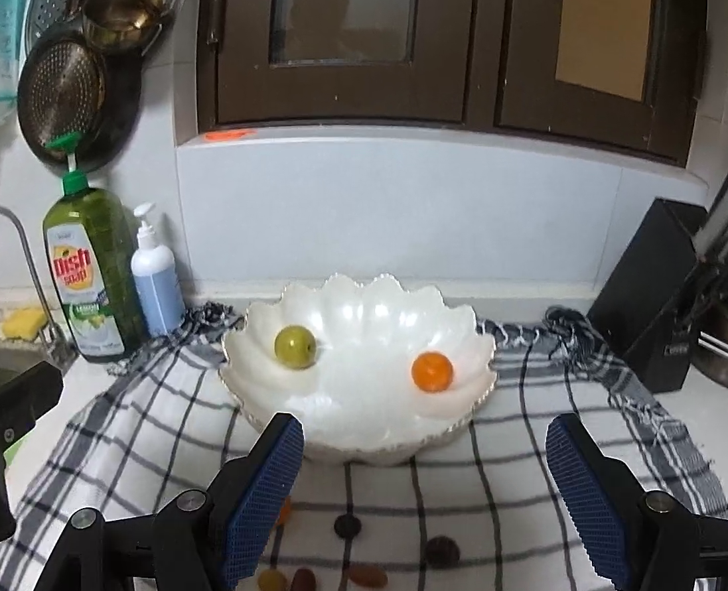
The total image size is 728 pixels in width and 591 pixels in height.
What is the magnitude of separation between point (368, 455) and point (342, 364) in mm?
179

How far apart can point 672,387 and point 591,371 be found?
0.119m

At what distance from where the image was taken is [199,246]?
528mm

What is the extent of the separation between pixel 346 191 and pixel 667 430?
1.589ft

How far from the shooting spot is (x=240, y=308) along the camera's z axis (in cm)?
55.3

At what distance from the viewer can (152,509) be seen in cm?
30.4

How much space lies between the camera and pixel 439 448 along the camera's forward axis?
1.229 ft

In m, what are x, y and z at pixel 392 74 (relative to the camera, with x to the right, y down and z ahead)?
(0.029, -0.291, 0.482)

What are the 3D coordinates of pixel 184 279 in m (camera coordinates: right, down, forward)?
(-0.261, -0.024, 0.553)

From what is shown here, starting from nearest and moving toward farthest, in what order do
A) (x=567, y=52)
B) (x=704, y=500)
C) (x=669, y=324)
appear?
(x=704, y=500) → (x=669, y=324) → (x=567, y=52)

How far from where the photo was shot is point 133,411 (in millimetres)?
398

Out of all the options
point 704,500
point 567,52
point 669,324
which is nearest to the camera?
point 704,500

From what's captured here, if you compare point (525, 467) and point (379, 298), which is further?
point (379, 298)

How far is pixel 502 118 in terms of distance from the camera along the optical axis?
50.3 centimetres

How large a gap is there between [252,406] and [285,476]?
290 millimetres

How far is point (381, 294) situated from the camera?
0.530 meters

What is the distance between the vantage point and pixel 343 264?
1.783ft

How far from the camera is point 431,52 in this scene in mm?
464

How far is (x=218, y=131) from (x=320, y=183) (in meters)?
0.175

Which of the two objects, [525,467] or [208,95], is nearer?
[525,467]

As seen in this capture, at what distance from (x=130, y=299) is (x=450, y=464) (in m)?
0.431

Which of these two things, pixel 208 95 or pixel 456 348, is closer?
pixel 456 348

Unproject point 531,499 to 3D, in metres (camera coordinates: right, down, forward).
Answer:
(0.145, 0.185, 0.313)
